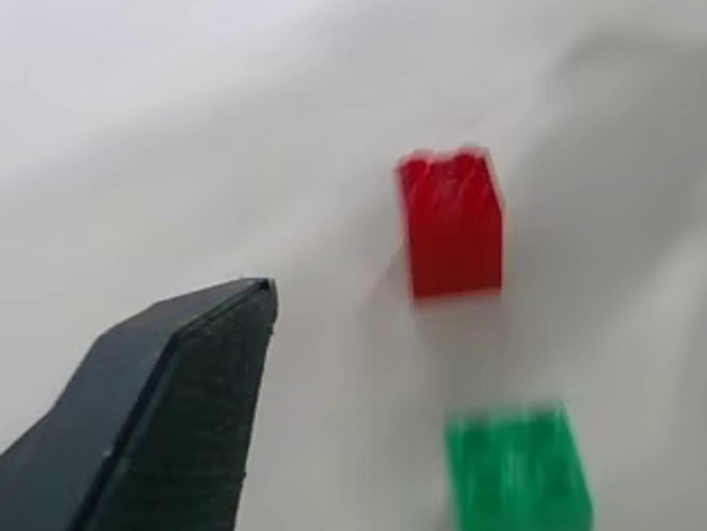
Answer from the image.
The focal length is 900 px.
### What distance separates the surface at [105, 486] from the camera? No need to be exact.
About 7 cm

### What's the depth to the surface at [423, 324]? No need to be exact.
About 30 cm

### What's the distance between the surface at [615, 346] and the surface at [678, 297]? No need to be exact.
About 3 cm

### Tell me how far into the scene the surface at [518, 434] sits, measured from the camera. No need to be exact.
About 22 cm

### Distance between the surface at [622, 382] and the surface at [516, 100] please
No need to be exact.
About 17 cm

